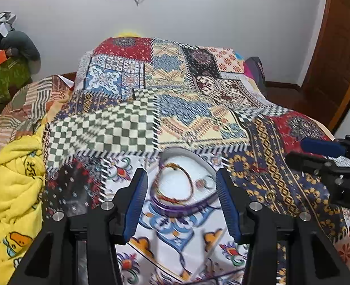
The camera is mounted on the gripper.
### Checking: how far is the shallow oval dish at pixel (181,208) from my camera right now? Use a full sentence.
The shallow oval dish at pixel (181,208) sits 20.3 cm from the camera.

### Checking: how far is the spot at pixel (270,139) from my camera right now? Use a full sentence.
The spot at pixel (270,139) sits 32.3 cm from the camera.

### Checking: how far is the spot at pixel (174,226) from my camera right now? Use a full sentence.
The spot at pixel (174,226) sits 21.0 cm from the camera.

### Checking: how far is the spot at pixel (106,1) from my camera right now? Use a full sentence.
The spot at pixel (106,1) sits 93.5 cm from the camera.

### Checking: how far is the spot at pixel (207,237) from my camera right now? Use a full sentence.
The spot at pixel (207,237) sits 19.9 cm from the camera.

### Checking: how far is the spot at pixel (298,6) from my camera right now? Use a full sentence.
The spot at pixel (298,6) sits 103.4 cm from the camera.

